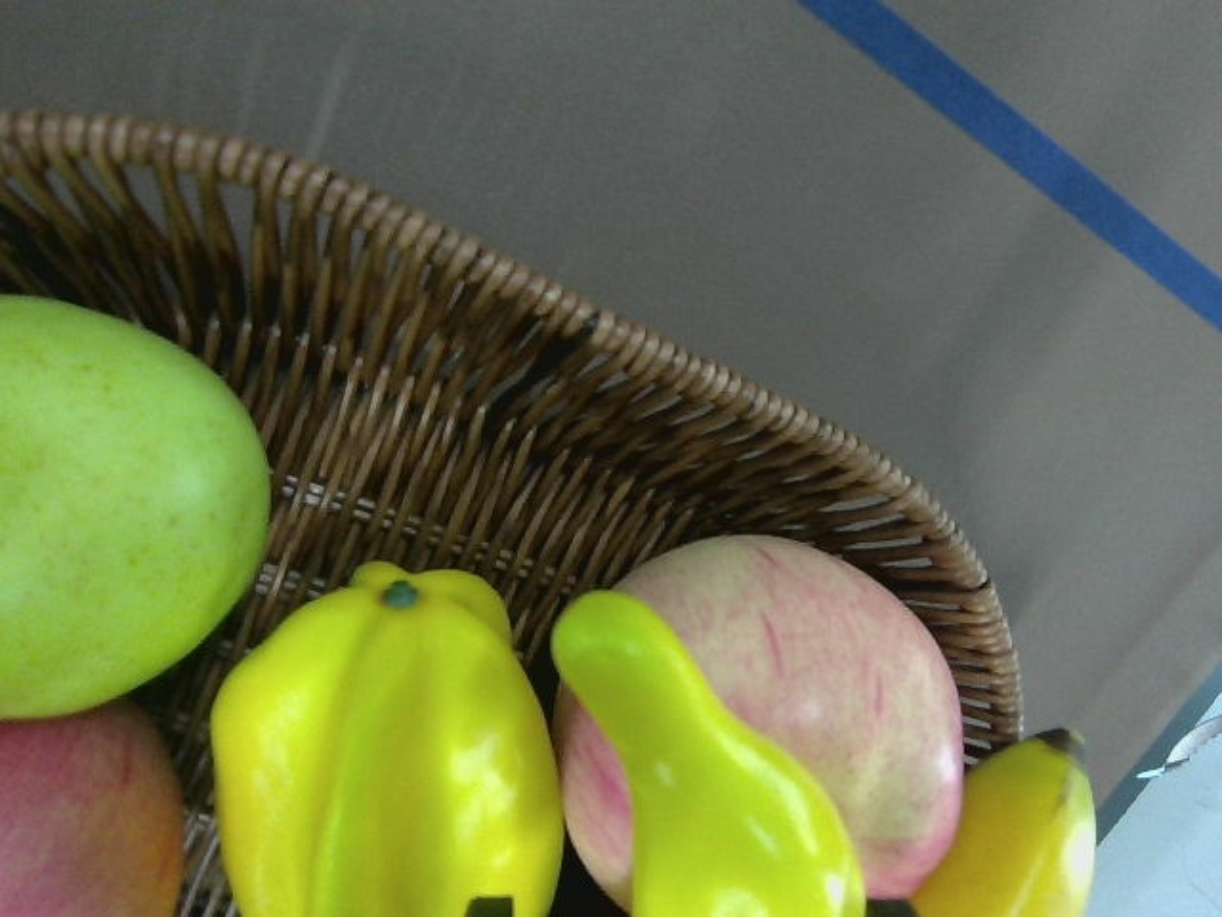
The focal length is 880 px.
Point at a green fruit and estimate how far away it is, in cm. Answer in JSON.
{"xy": [134, 463], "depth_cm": 13.8}
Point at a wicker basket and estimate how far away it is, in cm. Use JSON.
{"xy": [455, 411], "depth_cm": 19.5}
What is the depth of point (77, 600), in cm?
13.4
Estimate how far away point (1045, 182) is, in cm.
20.9
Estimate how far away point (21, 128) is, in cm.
13.2
